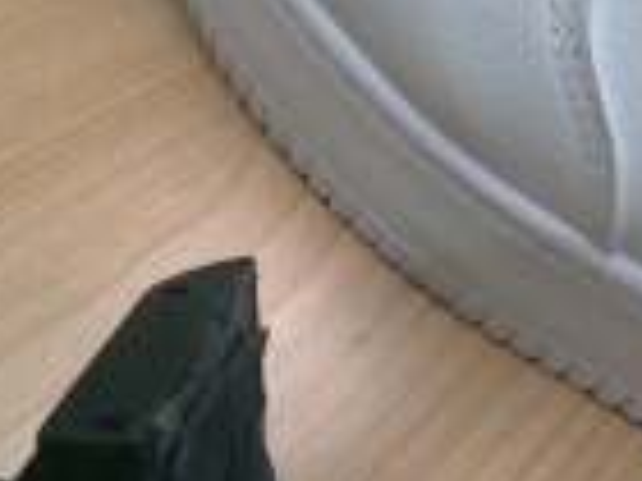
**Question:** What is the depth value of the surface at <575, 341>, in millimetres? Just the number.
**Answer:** 148

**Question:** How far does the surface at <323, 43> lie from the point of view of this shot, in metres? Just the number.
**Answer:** 0.149

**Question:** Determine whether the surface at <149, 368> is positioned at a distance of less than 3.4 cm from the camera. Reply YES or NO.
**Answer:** NO.

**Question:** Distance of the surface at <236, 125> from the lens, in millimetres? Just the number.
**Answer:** 171

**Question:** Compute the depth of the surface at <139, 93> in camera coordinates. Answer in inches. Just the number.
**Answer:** 6.7

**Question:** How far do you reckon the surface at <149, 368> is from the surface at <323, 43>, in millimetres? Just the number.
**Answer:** 80

